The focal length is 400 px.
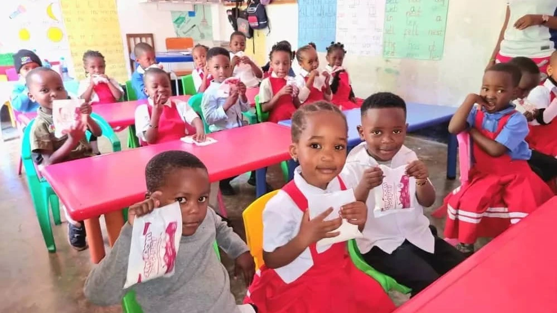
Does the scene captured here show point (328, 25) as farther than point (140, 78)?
Yes

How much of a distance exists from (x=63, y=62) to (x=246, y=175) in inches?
173

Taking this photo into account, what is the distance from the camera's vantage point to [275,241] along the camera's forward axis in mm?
1288

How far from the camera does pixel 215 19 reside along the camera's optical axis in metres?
7.91

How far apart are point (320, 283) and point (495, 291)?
0.55 meters

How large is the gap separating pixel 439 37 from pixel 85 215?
4.53 m

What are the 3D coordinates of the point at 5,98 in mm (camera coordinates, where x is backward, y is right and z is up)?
(-5363, -3624, 775)

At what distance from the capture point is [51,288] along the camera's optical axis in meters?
2.32

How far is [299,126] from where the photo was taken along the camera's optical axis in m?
1.42

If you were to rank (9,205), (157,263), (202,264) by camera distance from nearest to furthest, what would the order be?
(157,263) < (202,264) < (9,205)

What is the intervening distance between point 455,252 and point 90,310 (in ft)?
6.03

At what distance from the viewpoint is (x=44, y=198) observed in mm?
2602

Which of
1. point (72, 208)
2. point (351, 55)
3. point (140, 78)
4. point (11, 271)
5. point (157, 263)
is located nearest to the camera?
point (157, 263)

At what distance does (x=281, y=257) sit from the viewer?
4.20 feet

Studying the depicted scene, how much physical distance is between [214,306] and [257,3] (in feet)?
21.1

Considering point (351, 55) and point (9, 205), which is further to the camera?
point (351, 55)

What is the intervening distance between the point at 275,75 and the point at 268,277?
2533 mm

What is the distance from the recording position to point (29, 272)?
2.48 m

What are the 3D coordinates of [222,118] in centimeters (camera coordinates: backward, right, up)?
(-328, -45, 31)

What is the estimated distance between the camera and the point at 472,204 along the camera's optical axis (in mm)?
2219

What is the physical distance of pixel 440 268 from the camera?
1645 millimetres

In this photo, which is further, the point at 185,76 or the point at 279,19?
the point at 279,19

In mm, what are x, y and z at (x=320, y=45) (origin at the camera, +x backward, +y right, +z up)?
(-6211, 644, 1704)
